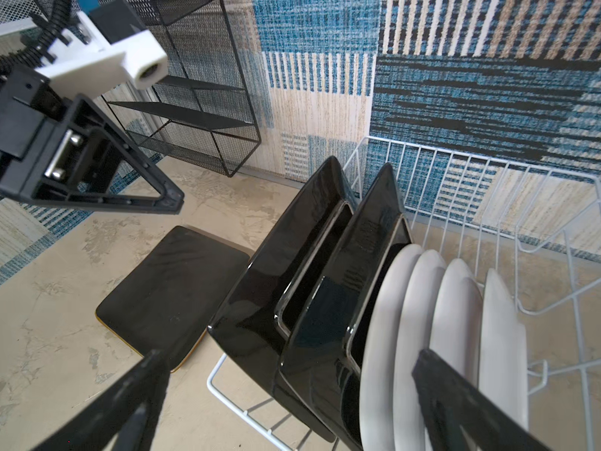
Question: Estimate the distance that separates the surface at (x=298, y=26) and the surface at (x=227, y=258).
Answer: 39.3 centimetres

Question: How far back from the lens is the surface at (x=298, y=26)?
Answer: 41.6 centimetres

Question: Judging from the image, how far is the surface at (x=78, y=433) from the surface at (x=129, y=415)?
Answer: 1.6 centimetres

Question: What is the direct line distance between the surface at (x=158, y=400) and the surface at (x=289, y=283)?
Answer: 14.1 centimetres

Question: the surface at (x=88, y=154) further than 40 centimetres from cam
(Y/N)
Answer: N

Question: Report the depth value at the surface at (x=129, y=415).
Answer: 7.4 centimetres

